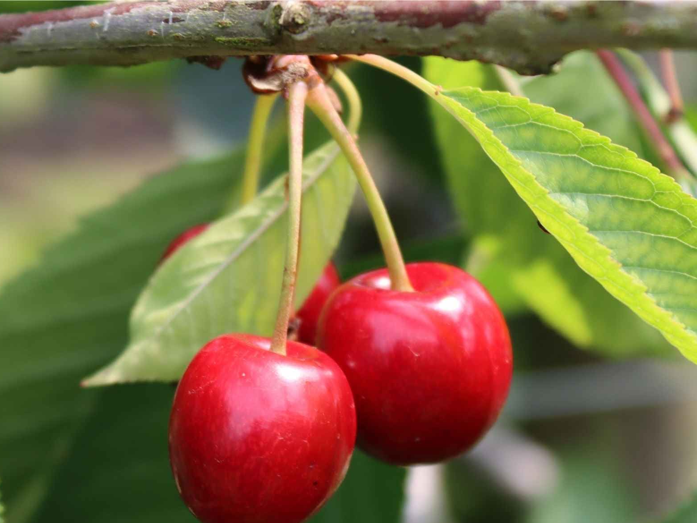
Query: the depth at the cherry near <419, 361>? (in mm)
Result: 166 millimeters
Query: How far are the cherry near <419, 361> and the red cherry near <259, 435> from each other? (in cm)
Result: 2.2 centimeters
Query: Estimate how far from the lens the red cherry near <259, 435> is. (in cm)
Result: 15.6 centimeters
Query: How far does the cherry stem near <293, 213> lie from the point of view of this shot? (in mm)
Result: 160 millimeters
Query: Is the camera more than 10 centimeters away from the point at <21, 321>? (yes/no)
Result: Yes
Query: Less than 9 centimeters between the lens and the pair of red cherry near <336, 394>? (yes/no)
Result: No
